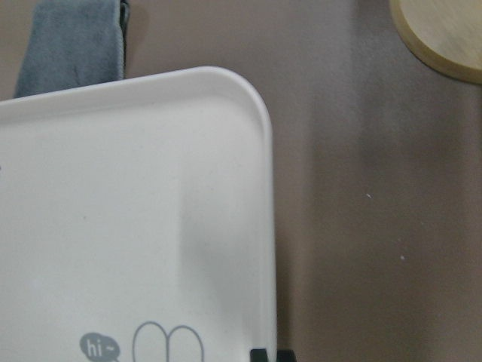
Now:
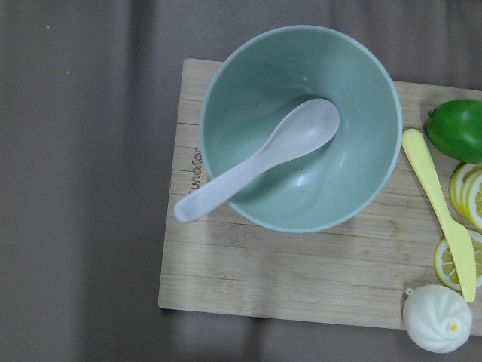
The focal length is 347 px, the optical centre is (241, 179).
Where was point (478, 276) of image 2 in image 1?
out of view
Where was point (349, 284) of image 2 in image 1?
out of view
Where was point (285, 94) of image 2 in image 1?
out of view
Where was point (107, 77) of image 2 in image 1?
[457, 260]
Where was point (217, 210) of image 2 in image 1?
out of view
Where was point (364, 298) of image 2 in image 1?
out of view
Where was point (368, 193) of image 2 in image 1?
out of view
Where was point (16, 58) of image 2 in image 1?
[324, 233]
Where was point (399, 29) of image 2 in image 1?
out of view
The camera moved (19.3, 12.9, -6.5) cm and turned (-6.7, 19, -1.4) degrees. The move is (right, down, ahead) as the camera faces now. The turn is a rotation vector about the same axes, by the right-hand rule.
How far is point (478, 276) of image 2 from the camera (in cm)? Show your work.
In image 1: out of view, so can't triangulate
Estimated depth ≈ 33.3 cm
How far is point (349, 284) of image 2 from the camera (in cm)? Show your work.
In image 1: out of view, so can't triangulate
Estimated depth ≈ 33.5 cm
